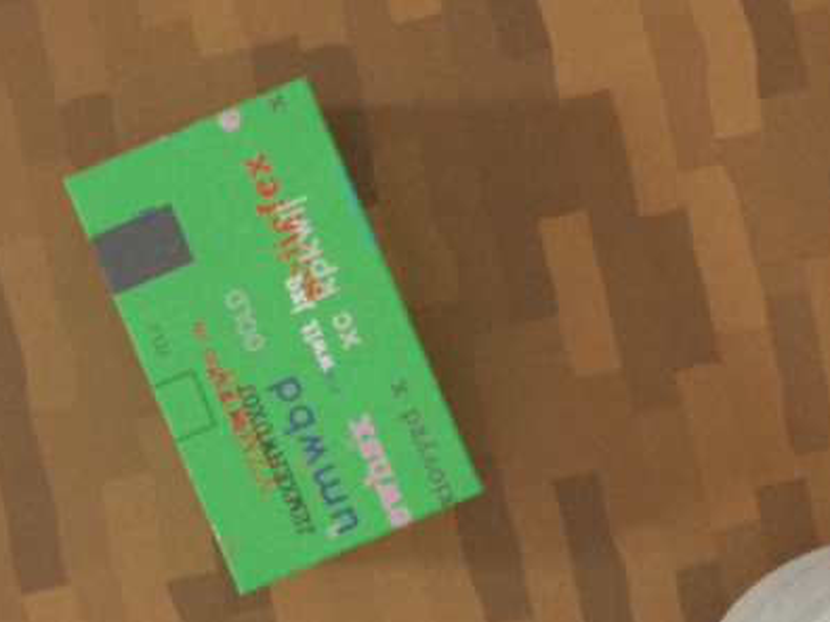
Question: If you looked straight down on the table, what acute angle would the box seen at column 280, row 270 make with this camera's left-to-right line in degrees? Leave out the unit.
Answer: 67

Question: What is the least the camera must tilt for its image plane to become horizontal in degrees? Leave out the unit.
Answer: 2

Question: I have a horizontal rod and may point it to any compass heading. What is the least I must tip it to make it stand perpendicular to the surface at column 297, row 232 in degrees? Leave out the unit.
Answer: 90

